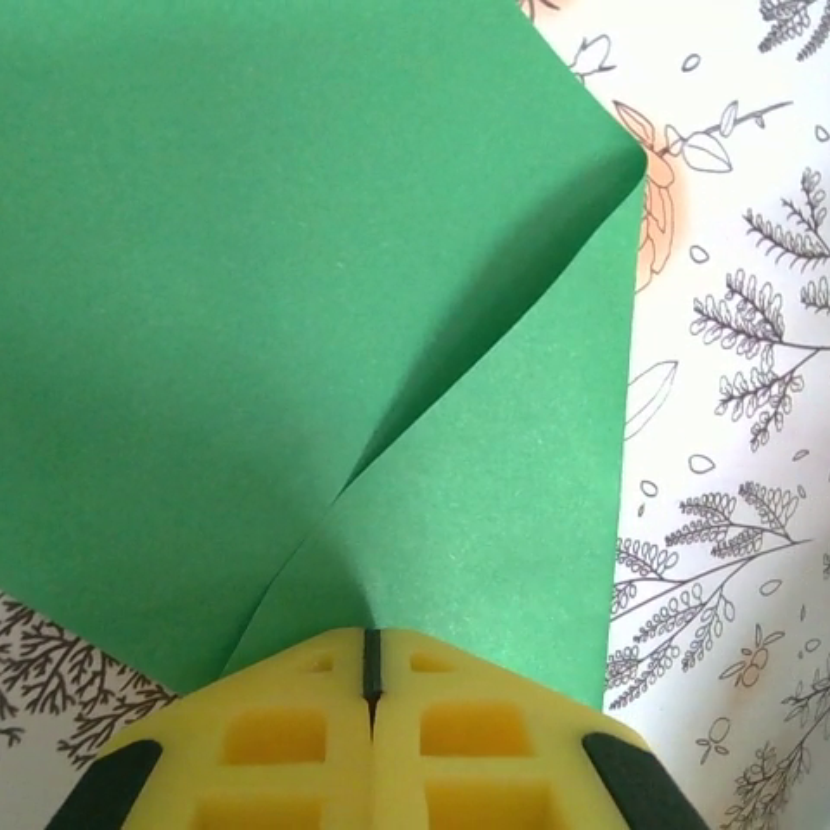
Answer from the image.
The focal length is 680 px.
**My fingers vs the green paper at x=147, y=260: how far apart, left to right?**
1.0 in to the left.

